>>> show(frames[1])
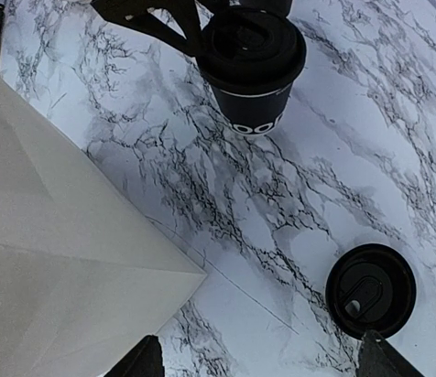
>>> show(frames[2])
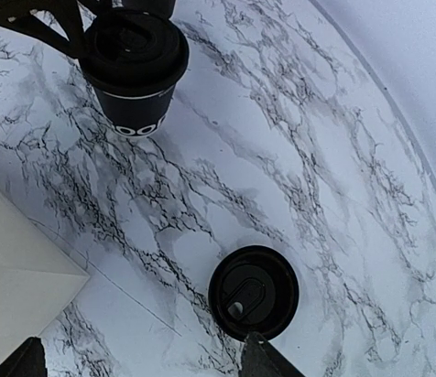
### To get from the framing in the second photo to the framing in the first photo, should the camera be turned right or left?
left

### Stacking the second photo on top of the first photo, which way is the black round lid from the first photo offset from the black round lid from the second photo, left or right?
right

